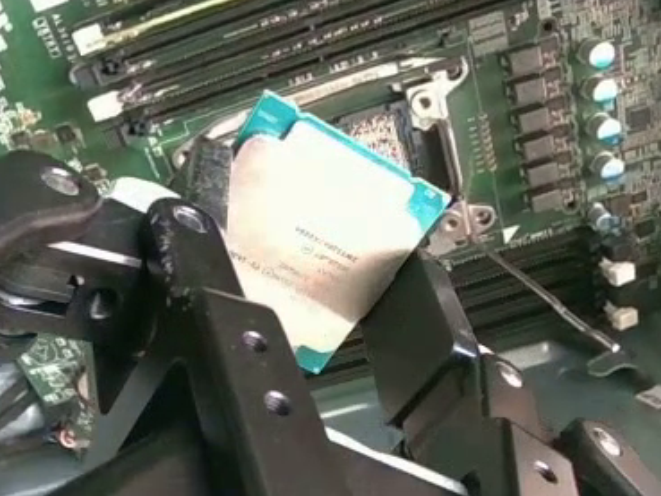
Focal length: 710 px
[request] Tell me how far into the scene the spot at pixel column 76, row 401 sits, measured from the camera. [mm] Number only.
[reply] 289
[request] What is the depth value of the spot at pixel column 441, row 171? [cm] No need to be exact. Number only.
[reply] 26
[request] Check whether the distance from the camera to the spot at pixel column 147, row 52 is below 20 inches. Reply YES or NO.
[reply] YES
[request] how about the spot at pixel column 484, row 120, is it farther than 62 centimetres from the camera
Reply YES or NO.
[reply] NO
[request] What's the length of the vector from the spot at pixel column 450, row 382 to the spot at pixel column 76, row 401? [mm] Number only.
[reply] 211
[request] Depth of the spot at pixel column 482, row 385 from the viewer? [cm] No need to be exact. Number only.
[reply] 12
